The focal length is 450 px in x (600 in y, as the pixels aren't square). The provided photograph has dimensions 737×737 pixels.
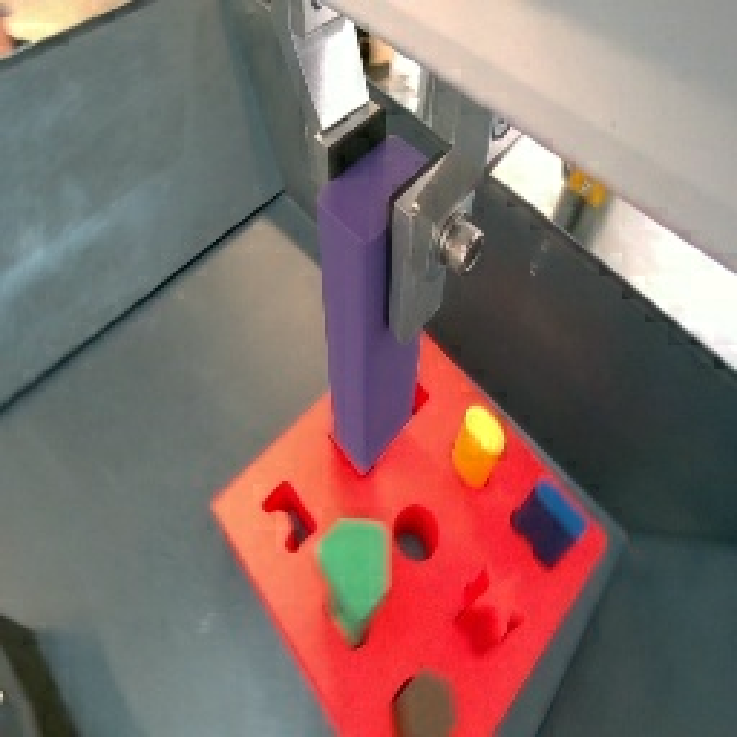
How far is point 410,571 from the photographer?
0.347 metres

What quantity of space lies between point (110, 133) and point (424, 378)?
0.392 m

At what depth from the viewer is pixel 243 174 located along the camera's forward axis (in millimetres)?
564

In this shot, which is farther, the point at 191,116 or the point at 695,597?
the point at 191,116

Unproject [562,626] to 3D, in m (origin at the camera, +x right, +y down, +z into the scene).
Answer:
(0.173, 0.165, 0.380)

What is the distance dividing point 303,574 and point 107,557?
0.601 ft

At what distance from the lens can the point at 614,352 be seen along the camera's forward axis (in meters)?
0.372

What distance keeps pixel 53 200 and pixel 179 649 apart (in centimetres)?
35.8

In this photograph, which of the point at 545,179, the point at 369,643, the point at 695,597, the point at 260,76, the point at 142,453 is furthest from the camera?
the point at 260,76

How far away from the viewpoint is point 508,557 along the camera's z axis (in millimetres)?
355

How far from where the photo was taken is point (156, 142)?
510 mm

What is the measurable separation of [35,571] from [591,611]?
1.573ft

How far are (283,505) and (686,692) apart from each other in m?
0.312

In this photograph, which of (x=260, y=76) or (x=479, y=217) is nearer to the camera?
(x=479, y=217)

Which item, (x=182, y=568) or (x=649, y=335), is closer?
(x=649, y=335)

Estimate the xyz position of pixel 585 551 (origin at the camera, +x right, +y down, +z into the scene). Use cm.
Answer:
(18.2, 11.1, 36.0)

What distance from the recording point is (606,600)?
387 mm

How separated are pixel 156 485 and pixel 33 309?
19.2 centimetres

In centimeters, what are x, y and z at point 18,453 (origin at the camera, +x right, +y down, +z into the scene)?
(-32.6, 6.1, 42.5)

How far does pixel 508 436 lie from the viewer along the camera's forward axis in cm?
40.2

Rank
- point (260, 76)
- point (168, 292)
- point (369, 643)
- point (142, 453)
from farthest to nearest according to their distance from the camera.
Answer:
point (260, 76) > point (168, 292) > point (142, 453) > point (369, 643)

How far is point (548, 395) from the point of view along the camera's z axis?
0.431 meters

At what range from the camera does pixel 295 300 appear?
0.518 metres
